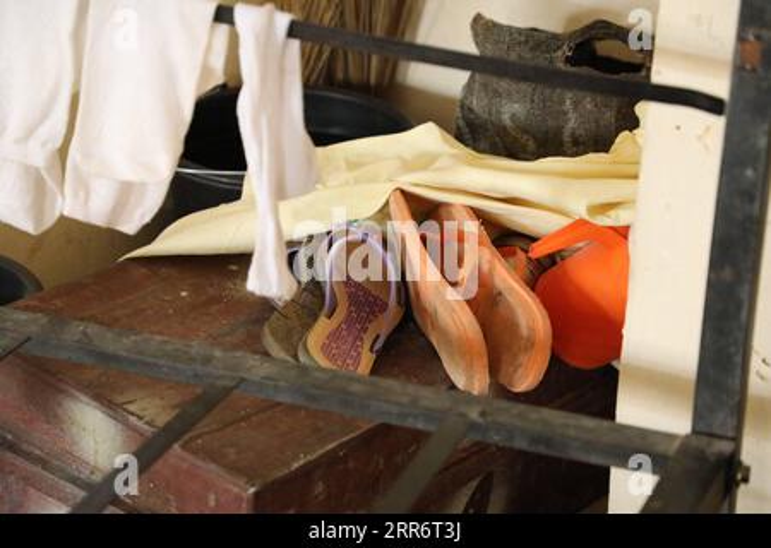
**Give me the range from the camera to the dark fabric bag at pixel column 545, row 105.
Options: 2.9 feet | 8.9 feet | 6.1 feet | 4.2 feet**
8.9 feet

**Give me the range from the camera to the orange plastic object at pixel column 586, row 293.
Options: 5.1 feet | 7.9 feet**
7.9 feet

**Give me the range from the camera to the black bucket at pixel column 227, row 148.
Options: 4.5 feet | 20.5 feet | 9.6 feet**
9.6 feet

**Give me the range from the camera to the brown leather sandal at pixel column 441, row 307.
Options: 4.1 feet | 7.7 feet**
7.7 feet

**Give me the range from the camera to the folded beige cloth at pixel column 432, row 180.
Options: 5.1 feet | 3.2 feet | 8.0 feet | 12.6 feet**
8.0 feet

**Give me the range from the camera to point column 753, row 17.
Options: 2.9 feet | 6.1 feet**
6.1 feet

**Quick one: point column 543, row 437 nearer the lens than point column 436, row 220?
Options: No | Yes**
Yes

